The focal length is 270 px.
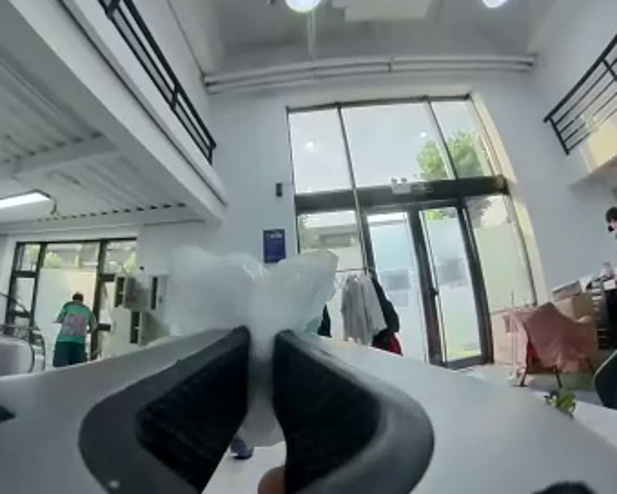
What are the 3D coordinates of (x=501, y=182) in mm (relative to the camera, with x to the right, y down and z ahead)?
(3298, -971, 4186)

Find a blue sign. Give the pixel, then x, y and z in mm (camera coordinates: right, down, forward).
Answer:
(276, 246), at (-430, -7, 3758)

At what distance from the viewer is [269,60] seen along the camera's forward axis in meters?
4.255

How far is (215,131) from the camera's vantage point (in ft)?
13.650

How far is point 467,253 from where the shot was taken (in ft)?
13.104

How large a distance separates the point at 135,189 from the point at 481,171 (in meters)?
5.373

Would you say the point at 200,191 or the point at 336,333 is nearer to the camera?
the point at 200,191

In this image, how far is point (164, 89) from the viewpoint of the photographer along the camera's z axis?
97.73 inches

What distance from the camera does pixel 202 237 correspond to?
377.9 cm

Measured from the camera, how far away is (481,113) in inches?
169.35

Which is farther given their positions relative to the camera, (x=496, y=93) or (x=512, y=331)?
(x=496, y=93)

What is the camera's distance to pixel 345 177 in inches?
165.05

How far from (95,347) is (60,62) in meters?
4.427

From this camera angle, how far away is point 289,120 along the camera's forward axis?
441.6cm

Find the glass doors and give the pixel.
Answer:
[412, 269]

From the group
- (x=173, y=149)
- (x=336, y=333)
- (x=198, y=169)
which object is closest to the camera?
(x=173, y=149)

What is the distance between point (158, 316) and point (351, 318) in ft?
7.631

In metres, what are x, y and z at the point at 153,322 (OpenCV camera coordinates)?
(-1.844, 0.972, 3.027)

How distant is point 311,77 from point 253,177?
1948 millimetres
